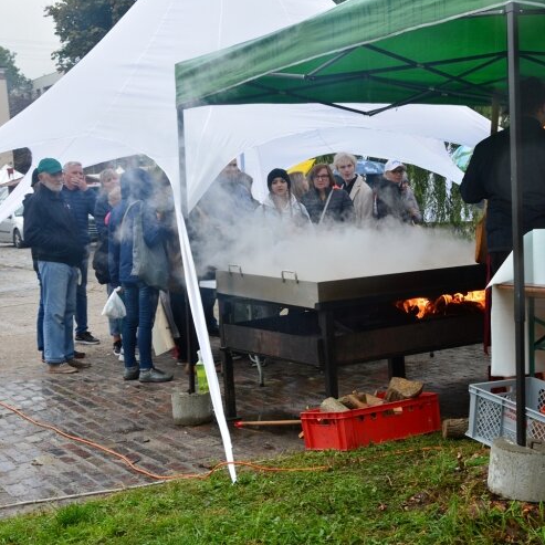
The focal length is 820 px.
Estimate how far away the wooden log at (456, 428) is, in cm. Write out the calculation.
Edges: (441, 428), (468, 428)
Actual size ≈ 16.5 cm
Apparent size = 468 - 441 = 27 px
Depth = focal length × actual size / apparent size = 820 × 16.5 / 27 = 501.1 cm
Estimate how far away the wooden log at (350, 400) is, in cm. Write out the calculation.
Edges: (337, 400), (367, 405)
Actual size ≈ 20.0 cm
Apparent size = √((367 - 337)² + (405 - 400)²) = 30 px
Depth = focal length × actual size / apparent size = 820 × 20.0 / 30 = 546.7 cm
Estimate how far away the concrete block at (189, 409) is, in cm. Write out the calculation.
Edges: (171, 409), (212, 409)
Actual size ≈ 32.1 cm
Apparent size = 212 - 171 = 41 px
Depth = focal length × actual size / apparent size = 820 × 32.1 / 41 = 642.0 cm
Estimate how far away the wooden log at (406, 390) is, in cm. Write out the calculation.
Edges: (386, 389), (422, 389)
Actual size ≈ 24.6 cm
Apparent size = 422 - 386 = 36 px
Depth = focal length × actual size / apparent size = 820 × 24.6 / 36 = 560.3 cm
